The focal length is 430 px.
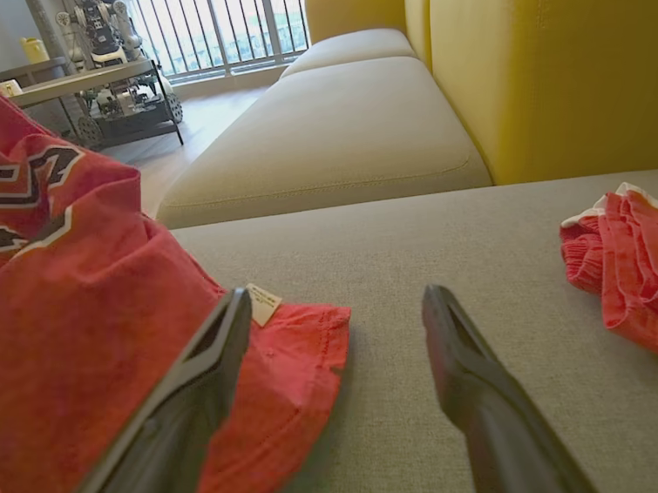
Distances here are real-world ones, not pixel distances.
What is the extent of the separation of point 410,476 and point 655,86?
567mm

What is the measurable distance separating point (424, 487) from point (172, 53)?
455.3 cm

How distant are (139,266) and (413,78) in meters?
1.112

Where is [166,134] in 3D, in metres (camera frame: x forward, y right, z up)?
(2.824, -1.059, 0.727)

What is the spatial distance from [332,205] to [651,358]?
1.631ft

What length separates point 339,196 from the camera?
2.194ft

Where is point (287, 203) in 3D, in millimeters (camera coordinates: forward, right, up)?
(681, -66, 68)

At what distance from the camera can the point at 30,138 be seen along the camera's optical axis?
0.202 m

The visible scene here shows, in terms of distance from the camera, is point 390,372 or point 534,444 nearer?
point 534,444

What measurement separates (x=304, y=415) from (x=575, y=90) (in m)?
0.538

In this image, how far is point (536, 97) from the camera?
56.0 centimetres

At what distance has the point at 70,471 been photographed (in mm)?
163

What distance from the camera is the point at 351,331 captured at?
0.953ft

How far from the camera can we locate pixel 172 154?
2.384 metres

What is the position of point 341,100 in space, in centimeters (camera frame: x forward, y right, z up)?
(103.4, 2.9, 34.5)

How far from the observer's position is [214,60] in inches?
158.85

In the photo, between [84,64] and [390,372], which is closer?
[390,372]

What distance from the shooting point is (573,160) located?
1.899 feet

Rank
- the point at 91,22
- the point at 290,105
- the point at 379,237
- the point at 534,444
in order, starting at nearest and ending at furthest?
1. the point at 534,444
2. the point at 379,237
3. the point at 290,105
4. the point at 91,22

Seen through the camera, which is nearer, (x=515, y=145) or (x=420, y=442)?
(x=420, y=442)

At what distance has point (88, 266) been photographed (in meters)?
0.181

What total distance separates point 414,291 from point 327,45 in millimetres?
2231

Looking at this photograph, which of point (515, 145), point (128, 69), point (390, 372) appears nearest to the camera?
point (390, 372)
